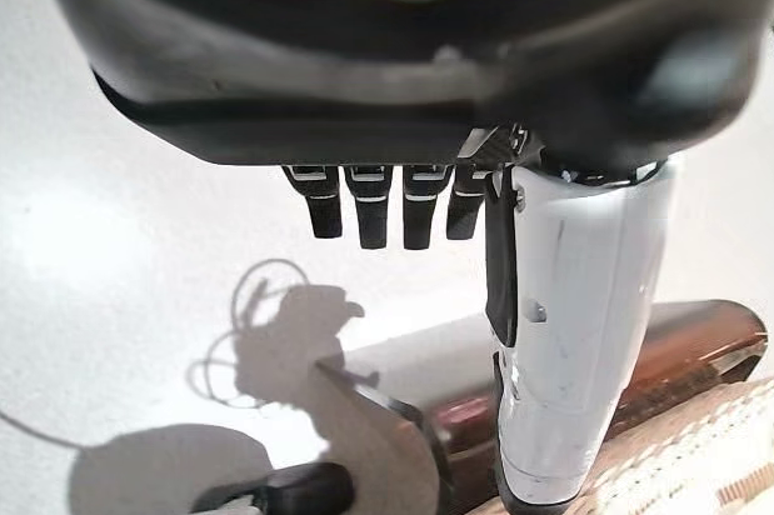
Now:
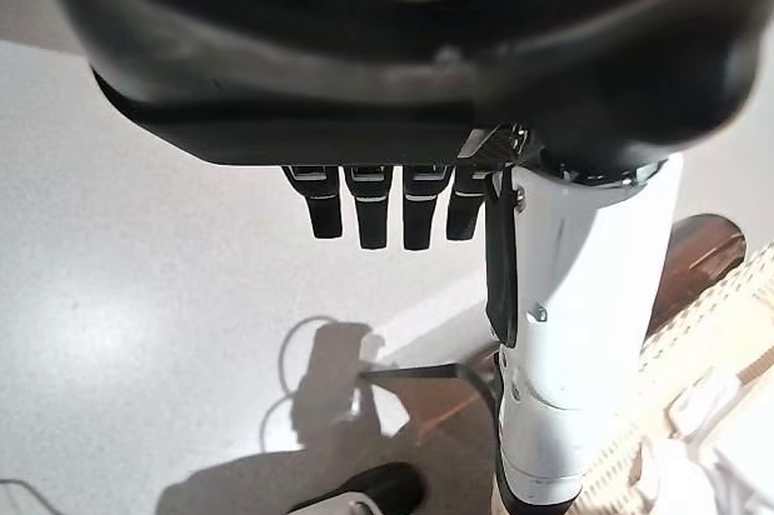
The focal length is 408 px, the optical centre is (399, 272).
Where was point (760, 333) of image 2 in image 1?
[757, 451]
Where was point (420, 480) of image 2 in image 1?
[352, 488]
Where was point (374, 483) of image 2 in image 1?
[300, 481]
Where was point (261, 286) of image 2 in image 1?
[237, 243]
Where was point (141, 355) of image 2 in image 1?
[87, 283]
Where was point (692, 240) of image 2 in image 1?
[708, 327]
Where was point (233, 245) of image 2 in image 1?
[217, 190]
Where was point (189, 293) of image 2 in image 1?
[156, 229]
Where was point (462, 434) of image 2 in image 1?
[406, 451]
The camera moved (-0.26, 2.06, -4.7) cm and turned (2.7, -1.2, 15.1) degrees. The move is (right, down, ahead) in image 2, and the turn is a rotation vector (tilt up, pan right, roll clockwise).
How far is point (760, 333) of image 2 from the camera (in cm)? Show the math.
In image 1: (757, 451)
Lens distortion: small
Corrected for the turn = (757, 451) rotated by (-2.7, 1.2, -15.1) degrees = (817, 373)
Parallax in x = 817 - 760 = 57 px
Pixels from centre = 817 - 399 = 418 px
Depth = (focal length * move right - pixels from centre * move ahead) / parallax = (408 * (-0.26) - 418 * (-4.7)) / 57 = (-106.08 - (-1964.6)) / 57 = 1858.52 / 57 = 32.6 cm
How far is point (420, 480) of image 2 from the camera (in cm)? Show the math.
In image 1: (352, 488)
Lens distortion: small
Corrected for the turn = (352, 488) rotated by (-2.7, 1.2, -15.1) degrees = (421, 517)
Parallax in y = 517 - 480 = 37 px
Pixels from centre = 517 - 272 = 245 px
Depth = (focal length * move down - pixels from centre * move ahead) / parallax = (408 * 2.06 - 245 * (-4.7)) / 37 = (840.48 - (-1151.5)) / 37 = 1991.98 / 37 = 53.8 cm
